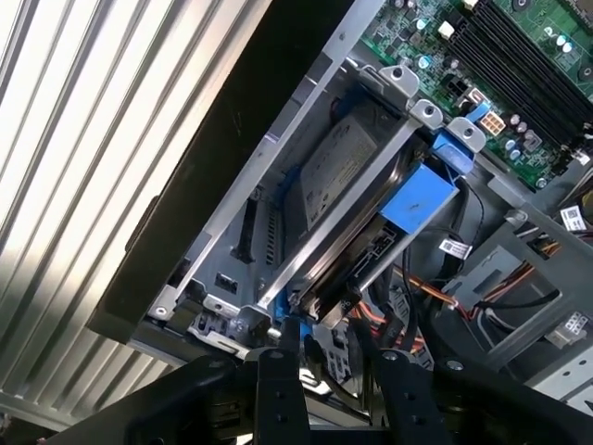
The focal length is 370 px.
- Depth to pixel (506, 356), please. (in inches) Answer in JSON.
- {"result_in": 10.4}
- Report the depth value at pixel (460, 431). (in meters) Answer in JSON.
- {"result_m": 0.102}
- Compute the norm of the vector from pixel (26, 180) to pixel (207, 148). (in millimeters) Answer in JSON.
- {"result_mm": 281}
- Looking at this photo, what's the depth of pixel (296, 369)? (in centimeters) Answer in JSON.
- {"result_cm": 10.2}
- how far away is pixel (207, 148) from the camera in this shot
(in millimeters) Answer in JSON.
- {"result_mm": 124}
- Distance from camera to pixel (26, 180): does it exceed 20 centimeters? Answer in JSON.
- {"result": true}
